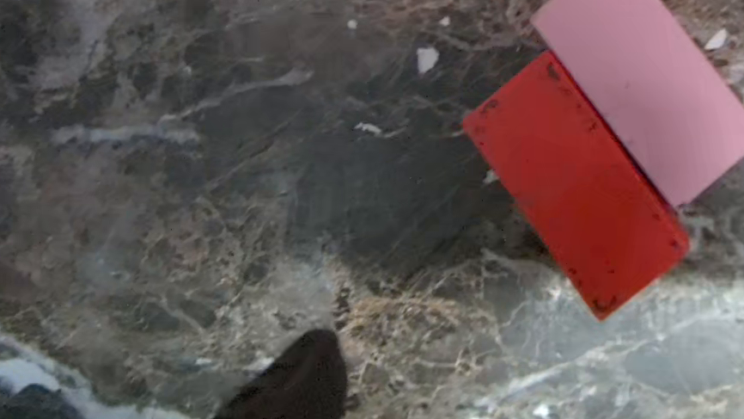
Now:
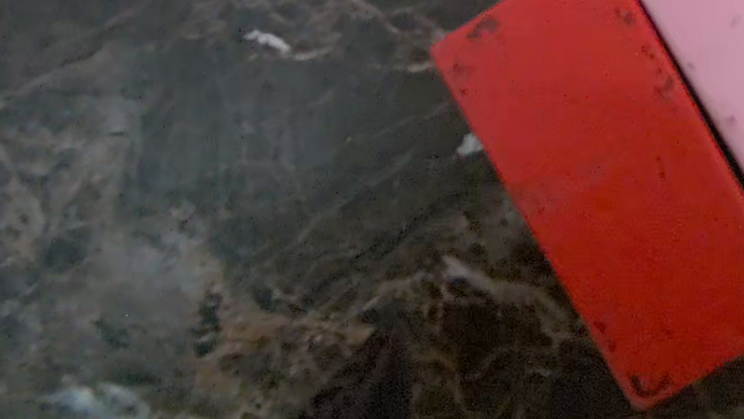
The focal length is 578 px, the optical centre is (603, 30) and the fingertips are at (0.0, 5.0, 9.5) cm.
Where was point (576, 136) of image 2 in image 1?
[547, 162]
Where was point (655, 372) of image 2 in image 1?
[608, 296]
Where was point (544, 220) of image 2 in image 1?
[535, 214]
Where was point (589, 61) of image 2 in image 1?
[550, 117]
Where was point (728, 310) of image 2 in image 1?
[644, 254]
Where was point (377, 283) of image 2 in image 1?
[442, 270]
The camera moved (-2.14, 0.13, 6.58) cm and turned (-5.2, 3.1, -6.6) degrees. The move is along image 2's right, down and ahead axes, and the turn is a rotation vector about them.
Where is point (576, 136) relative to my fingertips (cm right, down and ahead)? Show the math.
Match in image 1: (547, 162)
Lens distortion: small
Corrected for the turn = (547, 162) rotated by (5.2, -3.1, 6.6) degrees = (505, 100)
Shift in x = 505 - 576 = -71 px
Pixels from centre = 505 - 603 = -98 px
Depth = (focal length · move right - pixels from centre · move ahead) / shift = (578 · (-2.14) - (-98) · 6.58) / (-71) = (-1236.92 - (-644.84)) / (-71) = -592.08 / (-71) = 8.3 cm
Right of the camera = (x - centre x) · depth / focal length = (576 - 603) · 8.3 / 578 = -0.4 cm
Down from the camera = (y - centre y) · depth / focal length = (136 - 30) · 8.3 / 578 = 1.5 cm
Offset = (right, down, depth) - fingertips = (-0.4, 1.5, 8.3) - (0.0, 5.0, 9.5) = (-0.4, -3.5, -1.2) cm
If I closed now, would that point be between the fingertips? no
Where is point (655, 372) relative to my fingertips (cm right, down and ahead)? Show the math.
Match in image 1: (608, 296)
Lens distortion: small
Corrected for the turn = (608, 296) rotated by (5.2, -3.1, 6.6) degrees = (551, 233)
Shift in y = 233 - 372 = -139 px
Pixels from centre = 233 - 30 = 203 px
Depth = (focal length · move down - pixels from centre · move ahead) / shift = (578 · 0.13 - 203 · 6.58) / (-139) = (75.14 - 1335.74) / (-139) = -1260.6 / (-139) = 9.1 cm
Right of the camera ≈ 0.8 cm
Down from the camera ≈ 5.0 cm
Offset = (right, down, depth) - fingertips = (0.8, 5.0, 9.1) - (0.0, 5.0, 9.5) = (0.8, 0.0, -0.4) cm
If I closed now, would that point be between the fingertips? yes
